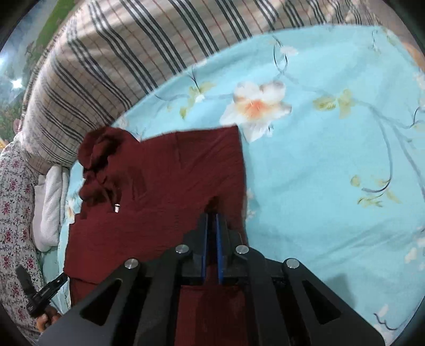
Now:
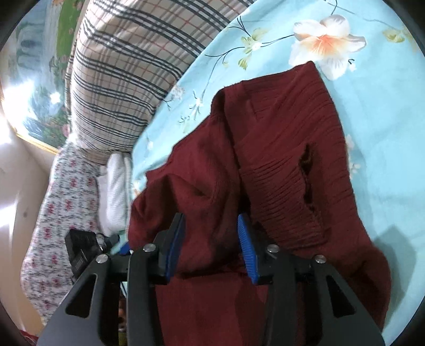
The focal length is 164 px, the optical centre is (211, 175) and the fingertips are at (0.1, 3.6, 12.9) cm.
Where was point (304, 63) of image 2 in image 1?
[230, 125]
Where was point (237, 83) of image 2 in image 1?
[172, 133]
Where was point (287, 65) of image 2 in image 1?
[217, 122]
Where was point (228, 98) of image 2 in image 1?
[162, 144]
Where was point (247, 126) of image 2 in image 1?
[172, 172]
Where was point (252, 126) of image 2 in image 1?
[176, 172]
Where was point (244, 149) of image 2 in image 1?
[166, 190]
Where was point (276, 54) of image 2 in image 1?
[212, 111]
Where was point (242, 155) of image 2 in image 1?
[163, 194]
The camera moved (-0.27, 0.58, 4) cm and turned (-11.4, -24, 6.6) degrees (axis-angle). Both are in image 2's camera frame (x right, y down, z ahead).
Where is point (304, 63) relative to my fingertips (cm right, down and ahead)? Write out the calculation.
Same point in image 1: (230, 125)
Lens distortion: too large to triangulate
Depth by eye ≈ 11.8 cm
Right of the camera ≈ 9.5 cm
Down from the camera ≈ -11.4 cm
From the fingertips = (right, down, depth) - fingertips = (9.5, -11.4, 11.8) - (0.1, 3.6, 12.9) = (9.4, -15.0, -1.1) cm
Is that point where the fingertips would close? no
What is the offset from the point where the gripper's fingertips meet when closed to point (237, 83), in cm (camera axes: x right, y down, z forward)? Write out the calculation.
Same point in image 1: (172, 133)
Lens distortion: too large to triangulate
Depth by eye ≈ 18.3 cm
Right of the camera ≈ 3.3 cm
Down from the camera ≈ -11.6 cm
From the fingertips = (right, down, depth) - fingertips = (3.3, -11.6, 18.3) - (0.1, 3.6, 12.9) = (3.2, -15.2, 5.4) cm
Is that point where the fingertips would close? no
